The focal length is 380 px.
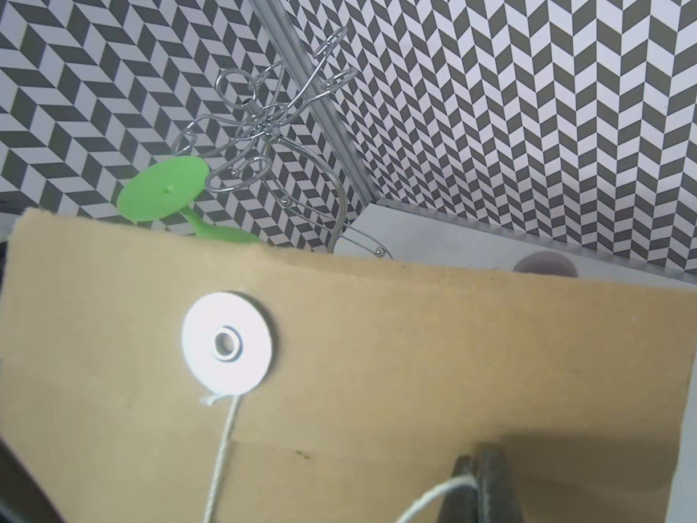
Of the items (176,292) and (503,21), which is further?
(503,21)

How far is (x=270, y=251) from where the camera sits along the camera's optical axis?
4.54 inches

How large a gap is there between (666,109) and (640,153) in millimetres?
59

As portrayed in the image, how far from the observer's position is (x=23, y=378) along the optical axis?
0.504ft

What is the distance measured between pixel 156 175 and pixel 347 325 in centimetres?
38.1

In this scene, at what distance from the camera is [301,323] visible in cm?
11.1

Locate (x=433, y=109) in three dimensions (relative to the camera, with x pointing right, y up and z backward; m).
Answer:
(0.134, 0.218, -0.568)

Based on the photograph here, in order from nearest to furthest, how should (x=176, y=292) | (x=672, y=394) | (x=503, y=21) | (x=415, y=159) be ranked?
1. (x=672, y=394)
2. (x=176, y=292)
3. (x=503, y=21)
4. (x=415, y=159)

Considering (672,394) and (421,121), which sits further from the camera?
(421,121)

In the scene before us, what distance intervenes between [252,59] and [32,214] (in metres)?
0.612

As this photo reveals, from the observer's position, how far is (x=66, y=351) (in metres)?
0.146

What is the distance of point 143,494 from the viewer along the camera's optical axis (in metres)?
0.134

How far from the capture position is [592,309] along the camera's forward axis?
0.270 ft

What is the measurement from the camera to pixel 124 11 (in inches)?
22.75

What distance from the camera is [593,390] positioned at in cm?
8.3

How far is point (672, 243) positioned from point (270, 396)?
52.8cm

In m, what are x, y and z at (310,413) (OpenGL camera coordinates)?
(-0.009, -0.038, -0.111)

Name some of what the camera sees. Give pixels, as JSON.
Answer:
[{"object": "white string", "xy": [222, 452]}]
